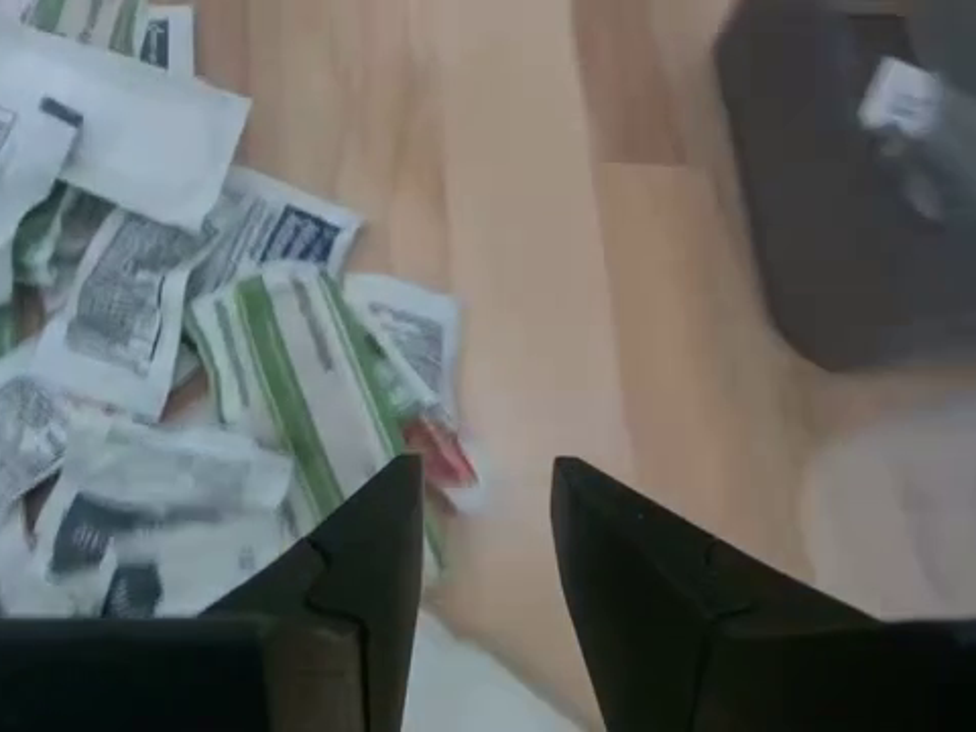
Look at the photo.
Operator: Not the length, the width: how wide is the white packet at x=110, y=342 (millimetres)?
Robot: 26 mm.
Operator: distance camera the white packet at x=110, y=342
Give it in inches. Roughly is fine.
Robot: 6 in.
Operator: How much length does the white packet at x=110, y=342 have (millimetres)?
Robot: 42 mm.
